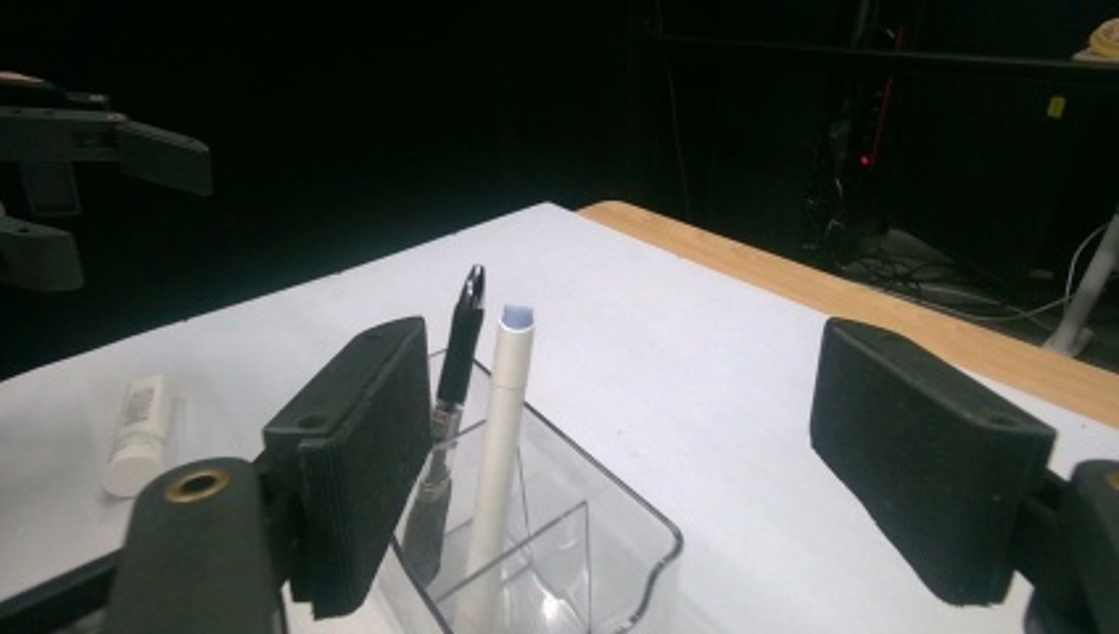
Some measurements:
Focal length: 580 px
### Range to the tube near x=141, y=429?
31.9 cm

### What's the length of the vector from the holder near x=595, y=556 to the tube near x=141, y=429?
27.7 cm

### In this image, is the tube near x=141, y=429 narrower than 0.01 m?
nope

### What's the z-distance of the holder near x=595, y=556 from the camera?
19.5 cm

